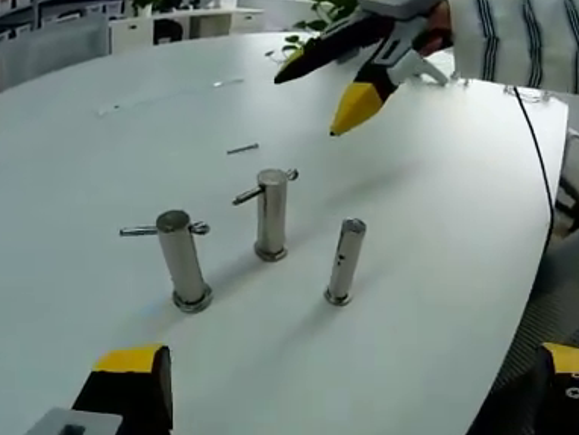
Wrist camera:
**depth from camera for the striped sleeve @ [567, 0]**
16.0 centimetres.

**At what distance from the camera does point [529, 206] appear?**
31.6 centimetres.

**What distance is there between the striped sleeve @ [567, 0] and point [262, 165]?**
36.3 centimetres.

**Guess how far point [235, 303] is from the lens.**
20.1 centimetres.

